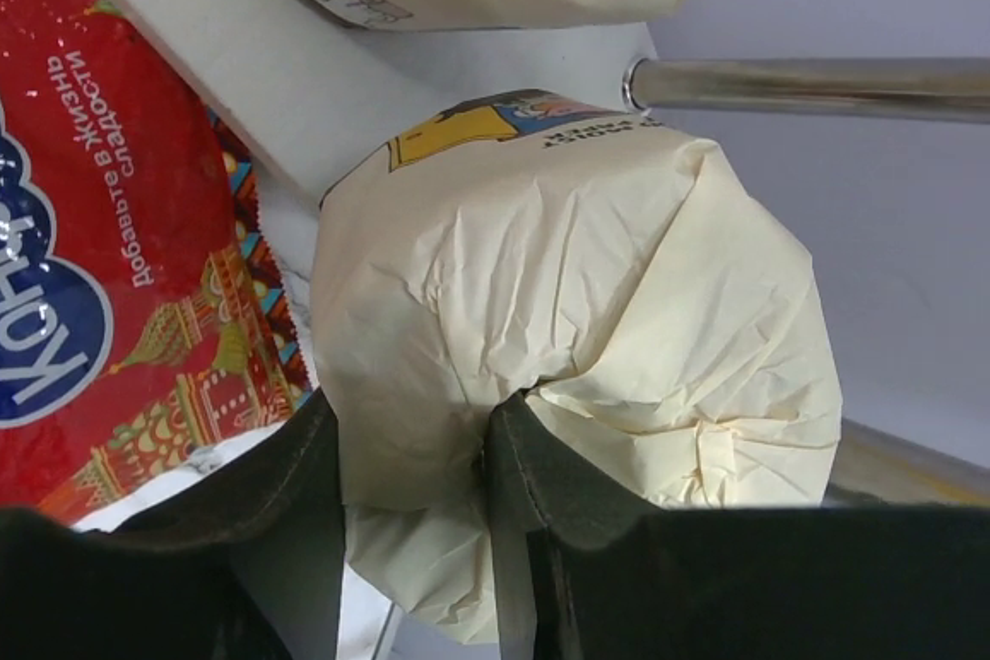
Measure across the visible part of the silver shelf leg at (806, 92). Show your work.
Actual size ~ 2.3 cm
Edges: (806, 60), (806, 113)
Apparent size = 113 - 60 = 53 px
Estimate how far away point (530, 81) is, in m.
0.31
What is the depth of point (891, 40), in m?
0.35
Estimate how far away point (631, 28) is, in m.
0.35
